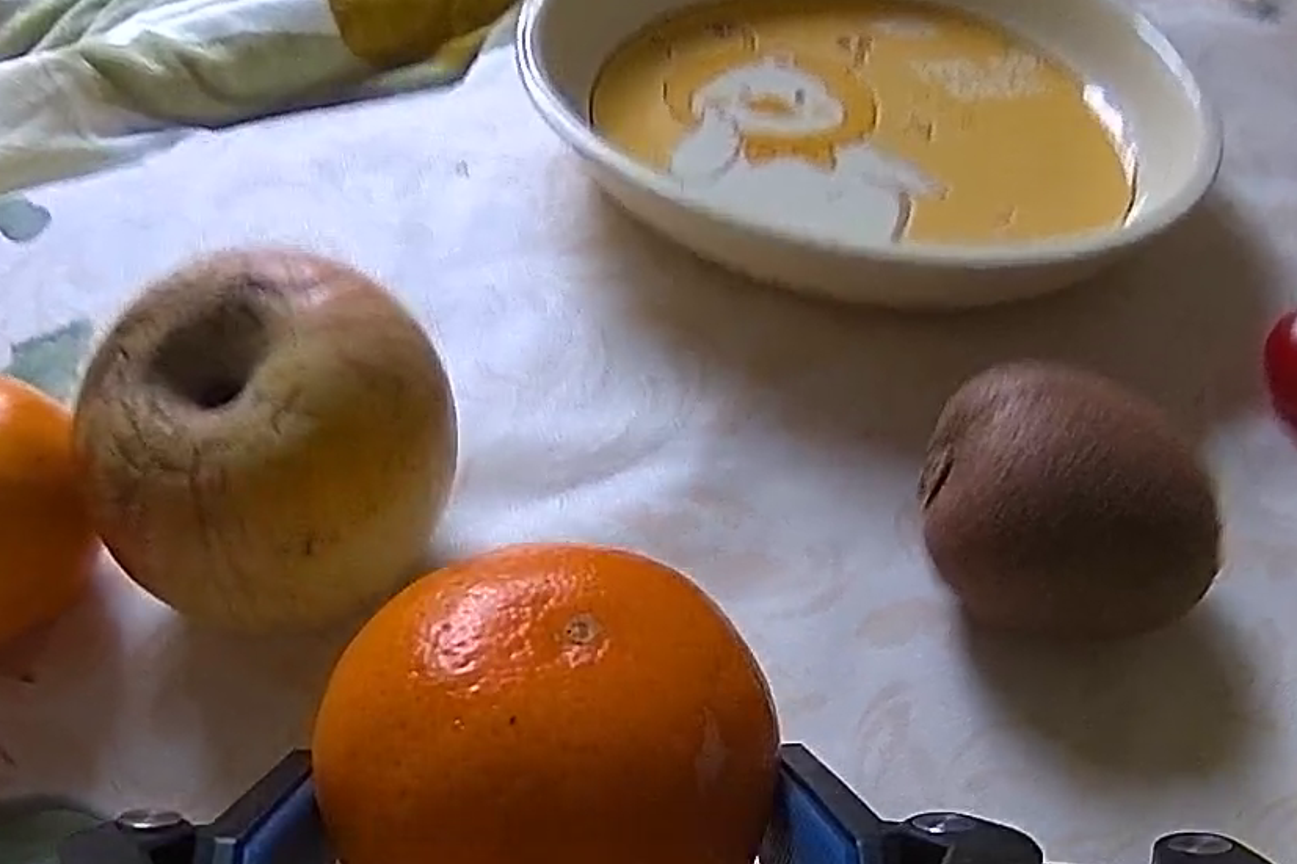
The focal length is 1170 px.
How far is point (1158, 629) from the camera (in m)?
0.21
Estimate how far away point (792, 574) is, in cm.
22.4
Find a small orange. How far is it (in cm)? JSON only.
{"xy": [543, 740], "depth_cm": 11.5}
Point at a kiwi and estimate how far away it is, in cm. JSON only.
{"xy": [1065, 499], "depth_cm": 19.0}
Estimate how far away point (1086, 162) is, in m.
0.29
